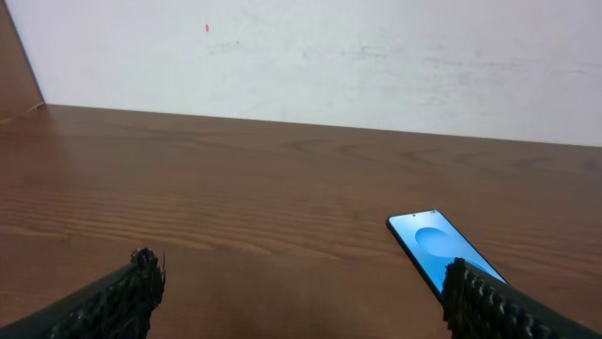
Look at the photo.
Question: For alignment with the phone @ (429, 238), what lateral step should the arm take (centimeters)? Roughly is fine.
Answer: right: 14

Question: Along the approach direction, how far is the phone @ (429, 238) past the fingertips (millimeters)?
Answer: 202

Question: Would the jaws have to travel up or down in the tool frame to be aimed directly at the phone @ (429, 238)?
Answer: down

